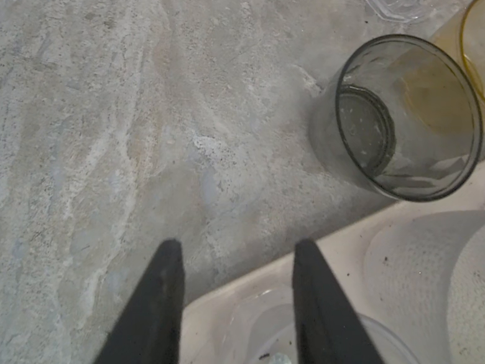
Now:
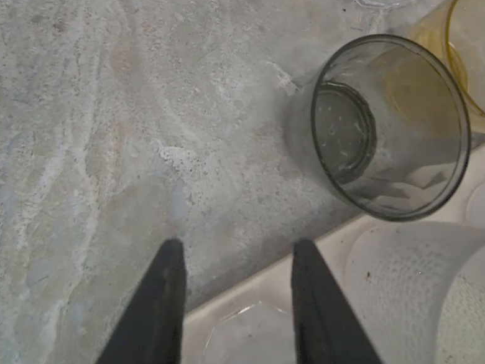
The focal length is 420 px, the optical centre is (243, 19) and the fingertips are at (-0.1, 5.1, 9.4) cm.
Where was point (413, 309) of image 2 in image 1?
[426, 291]
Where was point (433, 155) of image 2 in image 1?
[448, 151]
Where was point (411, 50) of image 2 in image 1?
[428, 51]
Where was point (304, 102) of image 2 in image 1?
[327, 103]
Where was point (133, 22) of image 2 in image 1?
[174, 23]
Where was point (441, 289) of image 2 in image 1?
[450, 268]
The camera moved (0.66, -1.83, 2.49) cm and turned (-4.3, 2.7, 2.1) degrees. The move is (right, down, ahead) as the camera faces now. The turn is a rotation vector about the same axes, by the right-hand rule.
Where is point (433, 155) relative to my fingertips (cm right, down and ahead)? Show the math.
In image 1: (448, 151)
Lens distortion: small
Corrected for the turn = (448, 151) rotated by (4.3, -2.7, -2.1) degrees = (424, 108)
Shift in y = 108 - 155 = -47 px
Pixels from centre = 108 - 19 = 89 px
Depth = (focal length * move down - pixels from centre * move ahead) / shift = (420 * (-1.83) - 89 * 2.49) / (-47) = (-768.6 - 221.61) / (-47) = -990.21 / (-47) = 21.1 cm
Right of the camera ≈ 9.6 cm
Down from the camera ≈ 6.4 cm
From the fingertips = (right, down, depth) - fingertips = (9.6, 6.4, 21.1) - (-0.1, 5.1, 9.4) = (9.7, 1.3, 11.7) cm
Is that point where the fingertips would close? no
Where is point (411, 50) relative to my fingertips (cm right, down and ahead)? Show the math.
In image 1: (428, 51)
Lens distortion: small
Corrected for the turn = (428, 51) rotated by (4.3, -2.7, -2.1) degrees = (405, 13)
Shift in y = 13 - 50 = -37 px
Pixels from centre = 13 - 19 = -6 px
Depth = (focal length * move down - pixels from centre * move ahead) / shift = (420 * (-1.83) - (-6) * 2.49) / (-37) = (-768.6 - (-14.94)) / (-37) = -753.66 / (-37) = 20.4 cm
Right of the camera = (x - centre x) * depth / focal length = (411 - 243) * 20.4 / 420 = 8.2 cm
Down from the camera = (y - centre y) * depth / focal length = (50 - 19) * 20.4 / 420 = 1.5 cm
From the fingertips = (right, down, depth) - fingertips = (8.2, 1.5, 20.4) - (-0.1, 5.1, 9.4) = (8.3, -3.6, 11.0) cm
Is that point where the fingertips would close? no
